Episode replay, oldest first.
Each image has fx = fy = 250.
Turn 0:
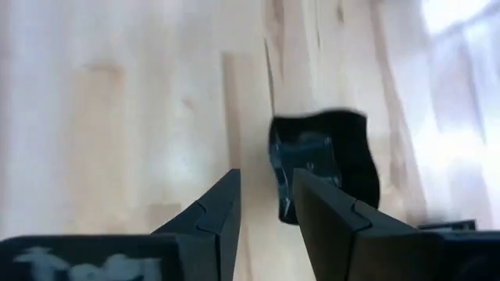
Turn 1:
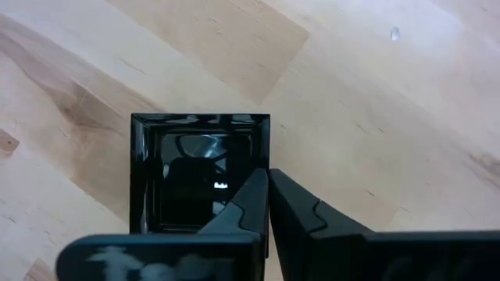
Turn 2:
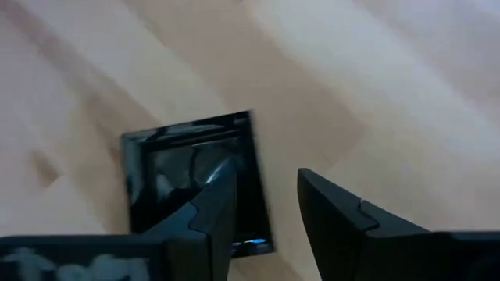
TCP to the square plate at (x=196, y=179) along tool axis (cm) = 1.1
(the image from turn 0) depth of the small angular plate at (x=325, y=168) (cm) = 22.3
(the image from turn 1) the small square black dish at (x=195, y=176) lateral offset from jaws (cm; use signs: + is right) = -3.6
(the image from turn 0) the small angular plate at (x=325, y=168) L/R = right
